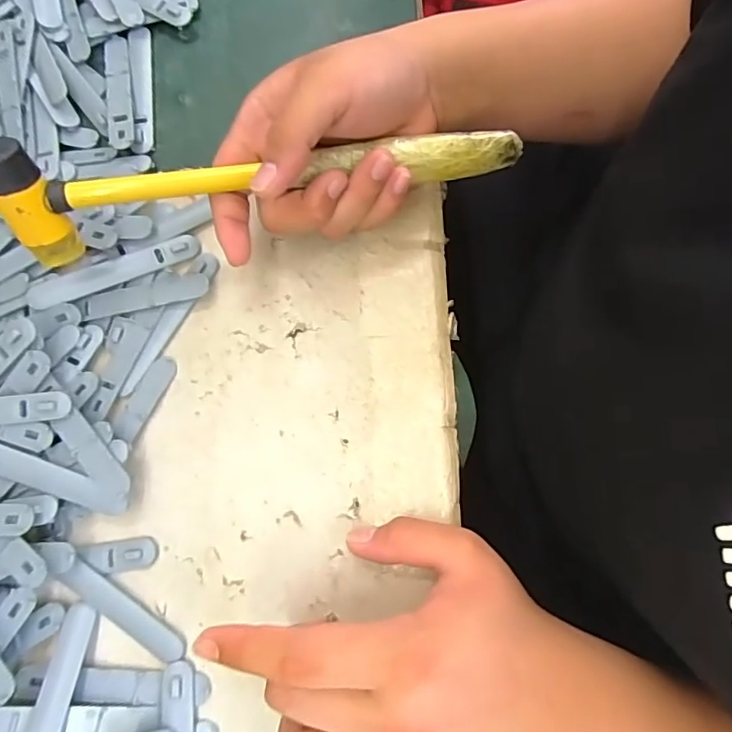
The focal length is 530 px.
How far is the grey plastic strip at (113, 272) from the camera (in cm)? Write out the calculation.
Endpoints: (26, 300), (200, 246)
Real size ~ 10.7 cm
Apparent size = sqrt((200 - 26)**2 + (300 - 246)**2) = 182 px
Distance from the camera = focal length * real size / apparent size = 530 * 10.7 / 182 = 31.2 cm
